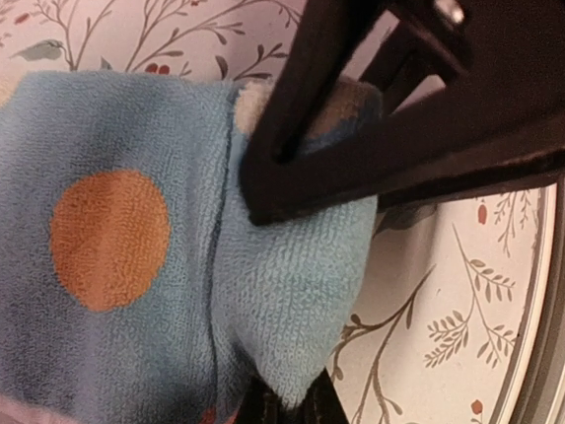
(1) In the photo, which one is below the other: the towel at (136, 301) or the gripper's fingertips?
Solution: The gripper's fingertips
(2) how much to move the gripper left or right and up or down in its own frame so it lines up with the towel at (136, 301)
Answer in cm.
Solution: Left by 4.5 cm and up by 2.4 cm
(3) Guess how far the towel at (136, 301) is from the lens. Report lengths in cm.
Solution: 8.9 cm
